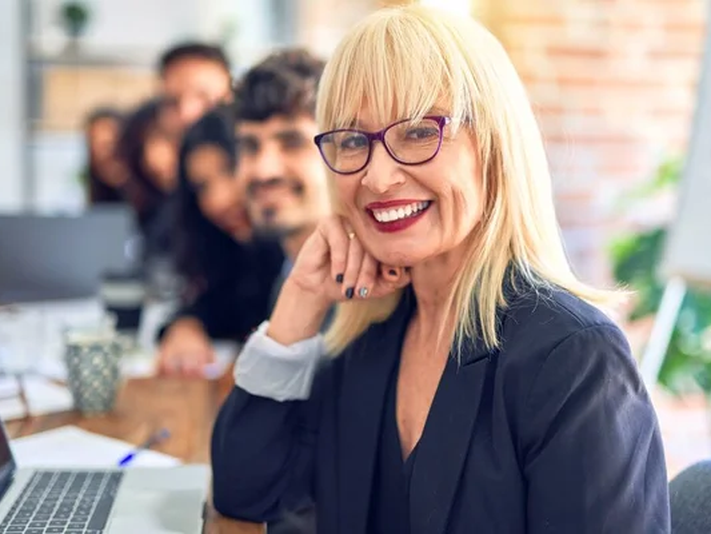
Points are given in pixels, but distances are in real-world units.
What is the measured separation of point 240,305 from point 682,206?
1131 millimetres

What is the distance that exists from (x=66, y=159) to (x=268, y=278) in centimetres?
361

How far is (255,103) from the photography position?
185cm

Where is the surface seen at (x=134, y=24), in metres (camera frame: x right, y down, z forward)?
(-1.36, -1.48, 5.28)

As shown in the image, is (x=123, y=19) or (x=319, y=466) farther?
(x=123, y=19)

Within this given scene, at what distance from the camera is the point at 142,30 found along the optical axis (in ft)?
17.3

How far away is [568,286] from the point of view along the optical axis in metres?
1.06

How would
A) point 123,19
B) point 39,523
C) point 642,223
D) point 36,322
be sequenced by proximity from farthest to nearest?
point 123,19, point 642,223, point 36,322, point 39,523

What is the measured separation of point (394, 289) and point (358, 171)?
198 millimetres

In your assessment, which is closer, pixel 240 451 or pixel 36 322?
pixel 240 451

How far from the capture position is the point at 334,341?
4.28ft

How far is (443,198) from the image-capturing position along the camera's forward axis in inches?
42.3

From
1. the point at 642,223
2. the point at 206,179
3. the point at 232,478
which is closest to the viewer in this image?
the point at 232,478

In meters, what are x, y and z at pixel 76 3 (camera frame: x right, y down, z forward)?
(-1.65, -1.55, 5.09)

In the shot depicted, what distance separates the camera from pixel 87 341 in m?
1.52

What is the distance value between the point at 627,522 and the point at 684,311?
157cm

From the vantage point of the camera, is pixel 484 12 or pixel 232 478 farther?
pixel 484 12

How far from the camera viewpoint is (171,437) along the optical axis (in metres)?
1.42

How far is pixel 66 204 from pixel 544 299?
496 centimetres

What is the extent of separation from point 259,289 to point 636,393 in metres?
1.45

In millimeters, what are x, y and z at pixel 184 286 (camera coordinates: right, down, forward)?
(-473, 54, 2388)

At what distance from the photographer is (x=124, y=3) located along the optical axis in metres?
5.26

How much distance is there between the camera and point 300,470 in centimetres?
127
